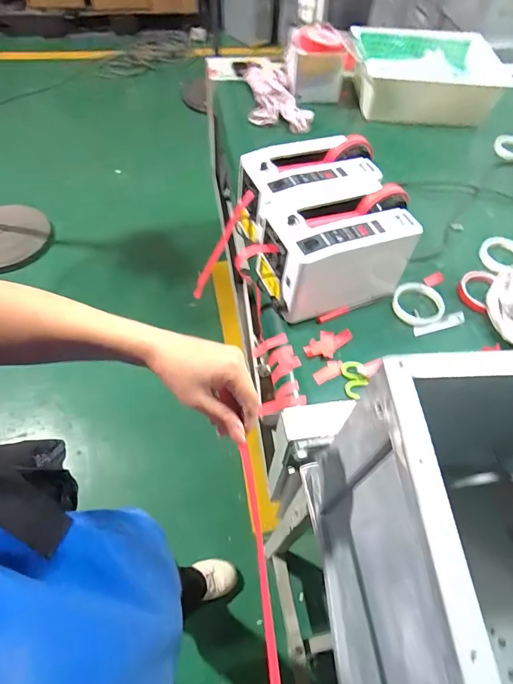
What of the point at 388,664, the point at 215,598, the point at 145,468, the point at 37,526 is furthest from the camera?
the point at 145,468

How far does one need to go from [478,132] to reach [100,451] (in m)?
1.496

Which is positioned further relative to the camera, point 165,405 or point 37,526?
point 165,405

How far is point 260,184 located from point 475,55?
93.4 cm

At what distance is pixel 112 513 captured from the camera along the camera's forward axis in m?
0.481

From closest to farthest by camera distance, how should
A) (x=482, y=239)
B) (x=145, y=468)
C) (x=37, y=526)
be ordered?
(x=37, y=526) → (x=482, y=239) → (x=145, y=468)

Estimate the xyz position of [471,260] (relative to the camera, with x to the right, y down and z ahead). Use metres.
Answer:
(0.419, -0.160, 0.810)

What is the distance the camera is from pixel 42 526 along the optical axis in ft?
0.999

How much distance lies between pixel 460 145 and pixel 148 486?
54.95 inches

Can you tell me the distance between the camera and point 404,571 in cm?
29.2

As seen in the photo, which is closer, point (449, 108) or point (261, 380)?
point (261, 380)

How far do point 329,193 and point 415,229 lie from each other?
14.5cm

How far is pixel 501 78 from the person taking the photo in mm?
1200

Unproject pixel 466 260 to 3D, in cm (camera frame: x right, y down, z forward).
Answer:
(41.0, -15.8, 81.0)

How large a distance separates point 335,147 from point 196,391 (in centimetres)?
59.3

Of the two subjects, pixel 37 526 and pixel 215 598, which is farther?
pixel 215 598

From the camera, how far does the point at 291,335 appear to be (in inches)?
26.65

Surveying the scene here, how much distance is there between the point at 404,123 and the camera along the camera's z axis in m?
1.114

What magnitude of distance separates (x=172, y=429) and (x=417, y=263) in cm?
98.1

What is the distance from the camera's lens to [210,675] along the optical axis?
100.5 cm

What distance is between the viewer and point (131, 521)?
0.488m

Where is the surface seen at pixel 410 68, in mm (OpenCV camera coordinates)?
(390, -691, 1048)

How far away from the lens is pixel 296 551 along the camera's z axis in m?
1.185
